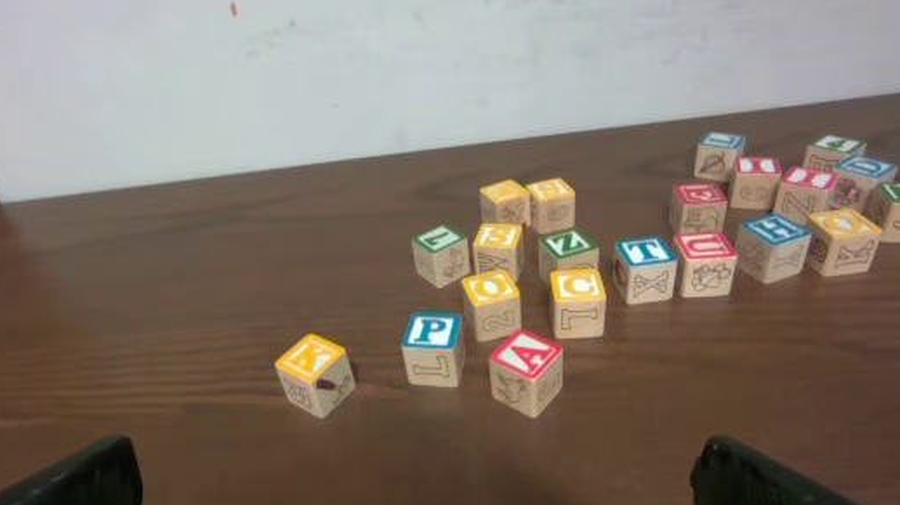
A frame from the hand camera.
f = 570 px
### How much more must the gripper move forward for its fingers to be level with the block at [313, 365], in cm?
18.6 cm

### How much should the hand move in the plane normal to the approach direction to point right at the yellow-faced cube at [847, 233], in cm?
right 26.6 cm and down 5.8 cm

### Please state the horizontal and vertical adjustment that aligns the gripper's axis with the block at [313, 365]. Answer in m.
left 0.054 m and down 0.113 m

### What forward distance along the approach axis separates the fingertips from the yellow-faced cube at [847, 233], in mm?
247 mm

